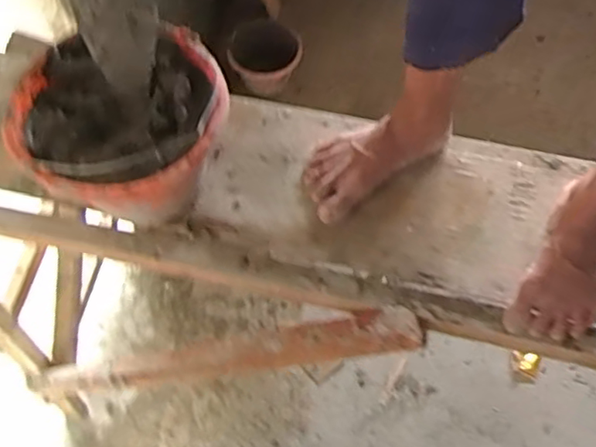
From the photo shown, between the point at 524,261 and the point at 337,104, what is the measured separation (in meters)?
1.372

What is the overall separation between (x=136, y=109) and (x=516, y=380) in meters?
1.307

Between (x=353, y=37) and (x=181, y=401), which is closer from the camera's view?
(x=181, y=401)

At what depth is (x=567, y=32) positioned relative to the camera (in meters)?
2.056

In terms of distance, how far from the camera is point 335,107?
2037 mm

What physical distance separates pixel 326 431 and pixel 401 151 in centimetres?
96.0

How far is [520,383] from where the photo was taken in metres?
1.572

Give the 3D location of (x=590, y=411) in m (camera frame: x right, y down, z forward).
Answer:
(0.767, 0.494, 1.548)

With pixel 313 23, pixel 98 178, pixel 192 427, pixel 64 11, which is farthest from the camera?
pixel 313 23

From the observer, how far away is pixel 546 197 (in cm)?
77.6

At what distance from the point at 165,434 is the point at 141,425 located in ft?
0.199

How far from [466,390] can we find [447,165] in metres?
0.954

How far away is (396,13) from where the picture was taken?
2.099 metres

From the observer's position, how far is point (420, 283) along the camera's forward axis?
0.734 m

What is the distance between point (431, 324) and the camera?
729 millimetres

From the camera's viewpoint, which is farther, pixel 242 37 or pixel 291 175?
pixel 242 37

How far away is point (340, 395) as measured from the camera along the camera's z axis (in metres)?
1.530

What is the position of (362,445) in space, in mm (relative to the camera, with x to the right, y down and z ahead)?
(162, 557, 1489)

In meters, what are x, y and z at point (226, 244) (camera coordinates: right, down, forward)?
(-0.089, 0.027, 0.742)

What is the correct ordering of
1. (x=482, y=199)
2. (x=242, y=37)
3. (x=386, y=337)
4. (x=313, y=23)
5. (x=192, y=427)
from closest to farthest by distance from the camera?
1. (x=386, y=337)
2. (x=482, y=199)
3. (x=192, y=427)
4. (x=242, y=37)
5. (x=313, y=23)

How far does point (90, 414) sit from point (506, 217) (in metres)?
1.128

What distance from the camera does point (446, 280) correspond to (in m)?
0.735

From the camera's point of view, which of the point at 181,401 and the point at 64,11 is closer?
the point at 64,11
